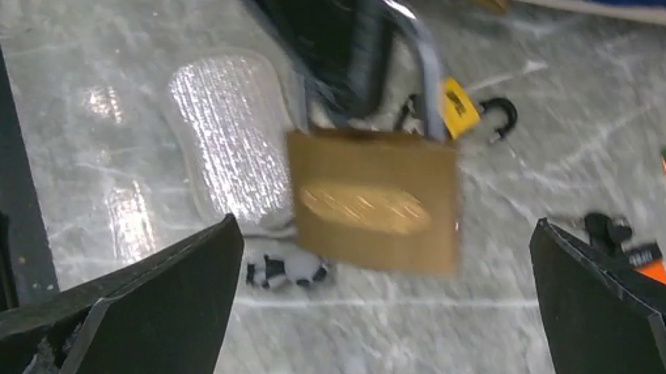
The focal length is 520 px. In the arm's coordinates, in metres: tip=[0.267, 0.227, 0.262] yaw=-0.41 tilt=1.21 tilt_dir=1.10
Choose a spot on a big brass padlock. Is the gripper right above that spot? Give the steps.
Big brass padlock: pixel (376, 194)
Going straight down, the gripper lands at: (370, 259)
Offset right in the image ≈ 0.000 m
Offset up in the image ≈ 0.021 m
Image right, in the arm's axes = (cos(yaw), sin(yaw)) = (cos(-0.41), sin(-0.41)) = (0.917, -0.399)
Image up, in the arm's axes = (-sin(yaw), cos(yaw)) = (0.399, 0.917)
Move = offset right × image right + offset up × image up = 0.000 × (0.917, -0.399) + 0.021 × (0.399, 0.917) = (0.008, 0.019) m
Target = tip + move = (0.267, 0.227) + (0.008, 0.019) = (0.275, 0.246) m
Distance to move = √(0.008² + 0.019²) = 0.021 m
Lined up (within 0.02 m)? 0.021 ≥ 0.02, so no
